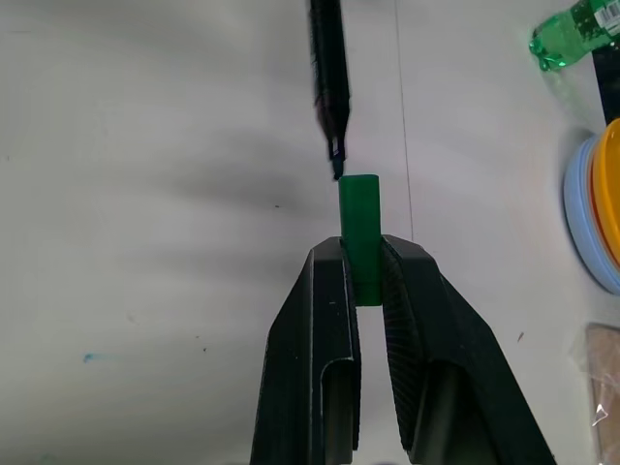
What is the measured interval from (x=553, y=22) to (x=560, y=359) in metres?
0.372

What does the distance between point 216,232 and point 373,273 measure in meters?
0.130

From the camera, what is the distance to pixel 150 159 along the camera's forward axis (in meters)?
0.198

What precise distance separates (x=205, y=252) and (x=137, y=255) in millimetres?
34

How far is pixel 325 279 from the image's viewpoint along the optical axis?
0.245 feet

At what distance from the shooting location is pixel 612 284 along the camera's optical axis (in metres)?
0.392

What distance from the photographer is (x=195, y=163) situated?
0.210 m

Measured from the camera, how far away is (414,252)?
0.269ft

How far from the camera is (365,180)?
3.75 inches

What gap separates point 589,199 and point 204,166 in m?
0.397

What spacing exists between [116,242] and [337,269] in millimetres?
140

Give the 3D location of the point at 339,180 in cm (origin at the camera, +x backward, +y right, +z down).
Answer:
(-9.6, 0.9, -1.3)

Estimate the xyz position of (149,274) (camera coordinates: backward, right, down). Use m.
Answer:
(-0.184, -0.075, 0.021)

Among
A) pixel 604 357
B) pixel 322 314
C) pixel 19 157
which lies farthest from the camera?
pixel 604 357

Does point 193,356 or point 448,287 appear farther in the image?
point 193,356

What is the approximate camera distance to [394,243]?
9.0 cm

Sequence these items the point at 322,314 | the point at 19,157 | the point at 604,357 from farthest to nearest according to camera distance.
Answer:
the point at 604,357
the point at 19,157
the point at 322,314

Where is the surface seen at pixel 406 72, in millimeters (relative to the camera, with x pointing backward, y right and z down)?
(-343, 91, -144)

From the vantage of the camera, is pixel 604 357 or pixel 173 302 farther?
pixel 604 357

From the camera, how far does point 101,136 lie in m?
0.187

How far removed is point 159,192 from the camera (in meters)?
0.196

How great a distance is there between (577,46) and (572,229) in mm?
213
